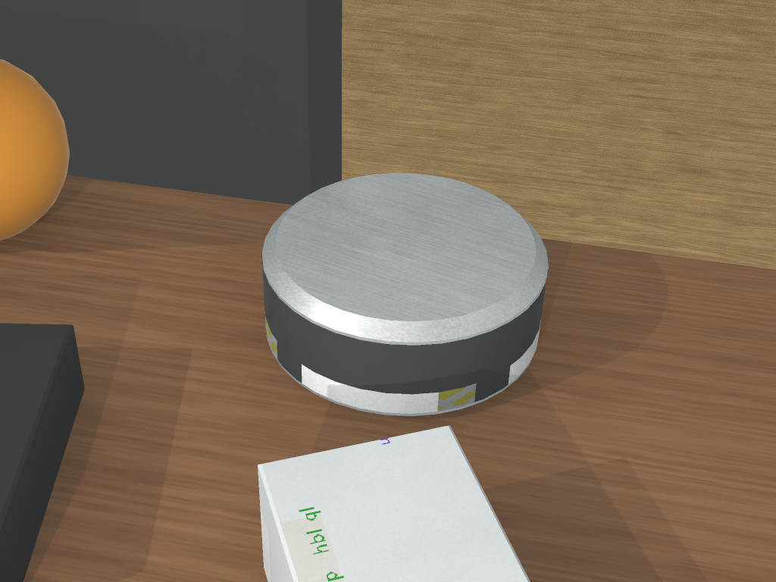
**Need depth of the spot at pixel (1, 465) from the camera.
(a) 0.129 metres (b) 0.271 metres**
b

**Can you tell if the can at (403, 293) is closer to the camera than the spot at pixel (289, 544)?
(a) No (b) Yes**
a

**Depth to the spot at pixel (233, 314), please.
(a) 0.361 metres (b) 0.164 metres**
a

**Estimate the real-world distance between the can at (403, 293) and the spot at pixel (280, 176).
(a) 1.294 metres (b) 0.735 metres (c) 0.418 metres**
a

